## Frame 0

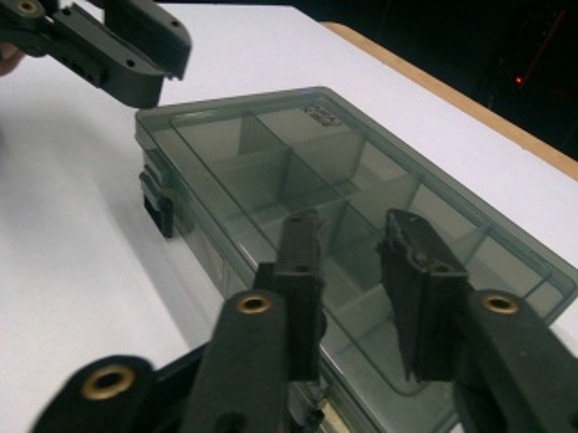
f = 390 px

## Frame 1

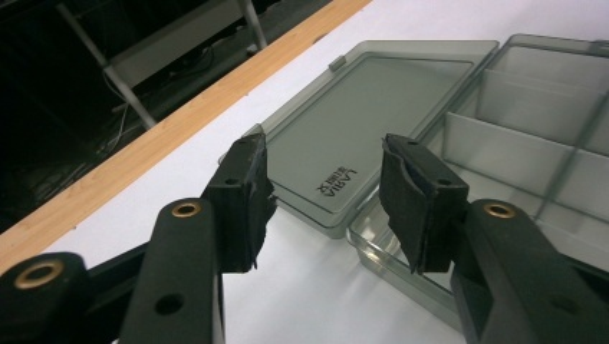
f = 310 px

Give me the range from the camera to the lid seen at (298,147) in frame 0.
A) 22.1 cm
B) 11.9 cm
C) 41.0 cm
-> A
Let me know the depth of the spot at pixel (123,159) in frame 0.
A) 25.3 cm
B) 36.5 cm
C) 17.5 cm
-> A
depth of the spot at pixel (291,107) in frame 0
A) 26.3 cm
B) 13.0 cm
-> A
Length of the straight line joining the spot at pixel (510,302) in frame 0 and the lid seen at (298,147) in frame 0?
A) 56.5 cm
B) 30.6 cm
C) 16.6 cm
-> C
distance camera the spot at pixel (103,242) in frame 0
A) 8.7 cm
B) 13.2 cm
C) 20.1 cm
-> C
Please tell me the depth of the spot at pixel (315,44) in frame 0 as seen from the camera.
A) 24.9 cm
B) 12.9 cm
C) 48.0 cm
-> C
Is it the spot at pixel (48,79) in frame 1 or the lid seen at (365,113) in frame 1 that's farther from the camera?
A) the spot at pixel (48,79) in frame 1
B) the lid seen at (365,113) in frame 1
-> A
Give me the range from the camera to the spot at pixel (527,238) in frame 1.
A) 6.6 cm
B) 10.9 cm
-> A
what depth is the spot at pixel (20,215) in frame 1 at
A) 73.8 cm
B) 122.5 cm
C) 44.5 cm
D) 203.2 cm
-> B
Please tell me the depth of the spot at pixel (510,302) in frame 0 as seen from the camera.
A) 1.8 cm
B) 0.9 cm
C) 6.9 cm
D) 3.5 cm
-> C
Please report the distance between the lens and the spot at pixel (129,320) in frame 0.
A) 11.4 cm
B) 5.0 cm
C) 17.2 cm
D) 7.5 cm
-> C
